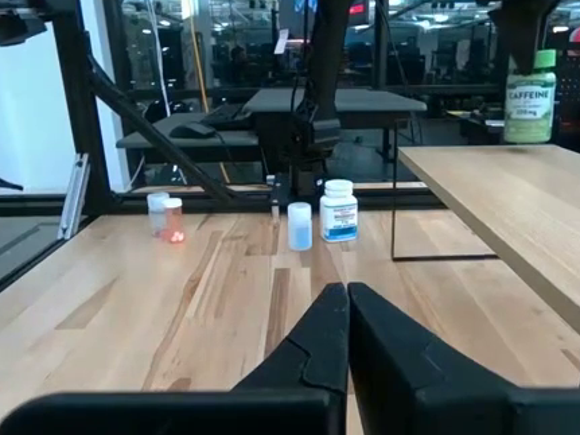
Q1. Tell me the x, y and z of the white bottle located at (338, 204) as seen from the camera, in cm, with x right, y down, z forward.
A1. (4.0, -3.0, 60.4)

